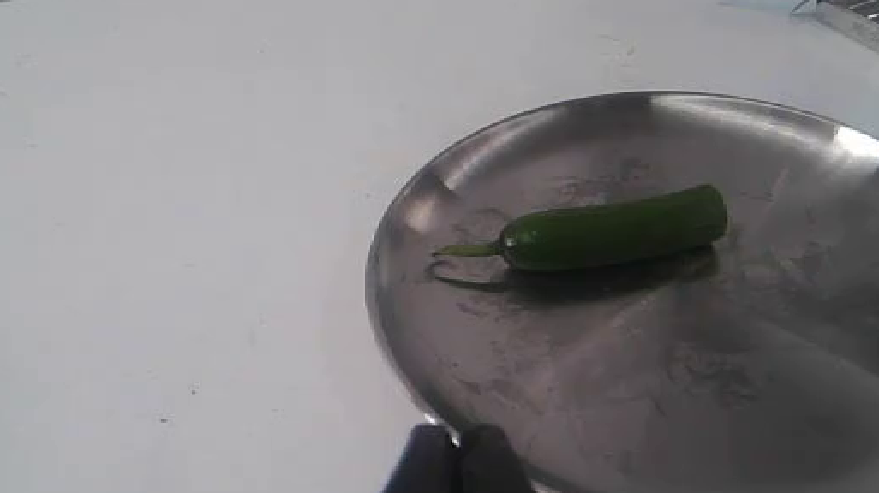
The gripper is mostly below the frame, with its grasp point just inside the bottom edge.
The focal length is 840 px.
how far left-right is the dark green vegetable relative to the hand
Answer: 70 millimetres right.
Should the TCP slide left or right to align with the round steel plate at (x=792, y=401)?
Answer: Right.
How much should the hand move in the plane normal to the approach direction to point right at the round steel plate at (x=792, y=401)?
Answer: 122 millimetres right, then 82 millimetres down.
